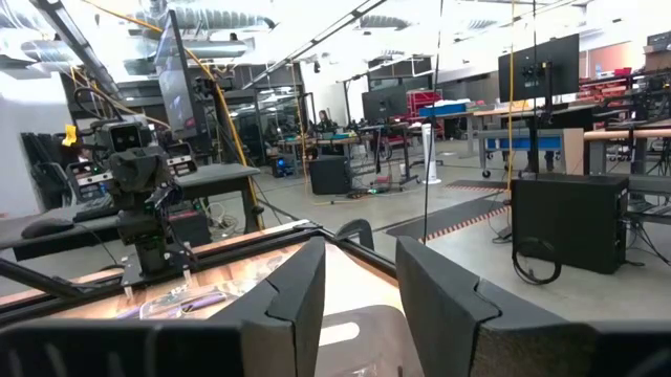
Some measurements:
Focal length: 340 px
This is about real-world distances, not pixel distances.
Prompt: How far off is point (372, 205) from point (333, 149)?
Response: ~1.61m.

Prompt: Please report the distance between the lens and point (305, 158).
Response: ~5.42m.

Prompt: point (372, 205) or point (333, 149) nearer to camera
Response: Point (372, 205).

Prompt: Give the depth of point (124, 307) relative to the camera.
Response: ~0.60m.

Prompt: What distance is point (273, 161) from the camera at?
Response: ~5.82m.

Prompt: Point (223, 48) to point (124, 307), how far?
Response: ~5.06m.

